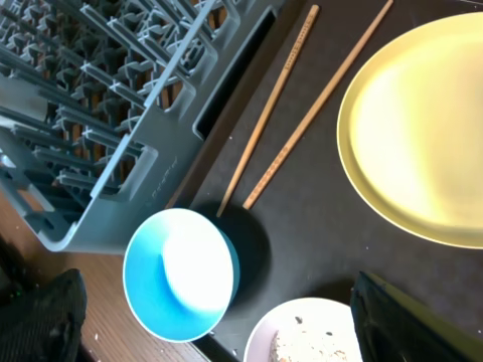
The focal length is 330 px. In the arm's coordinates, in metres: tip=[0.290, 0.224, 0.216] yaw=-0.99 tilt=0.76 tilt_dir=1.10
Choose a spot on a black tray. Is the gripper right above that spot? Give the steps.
Black tray: pixel (312, 236)
Going straight down, the gripper lands at: (323, 267)
Offset right in the image ≈ -0.009 m
Offset up in the image ≈ 0.027 m
Image right, in the arm's axes = (cos(yaw), sin(yaw)) = (cos(-0.99), sin(-0.99)) = (0.549, -0.836)
Image up, in the arm's axes = (-sin(yaw), cos(yaw)) = (0.836, 0.549)
Move = offset right × image right + offset up × image up = -0.009 × (0.549, -0.836) + 0.027 × (0.836, 0.549) = (0.018, 0.022) m
Target = tip + move = (0.290, 0.224) + (0.018, 0.022) = (0.308, 0.246) m
Length of the move = √(0.018² + 0.022²) = 0.028 m
Lined up (within 0.02 m)? 0.028 ≥ 0.02, so no
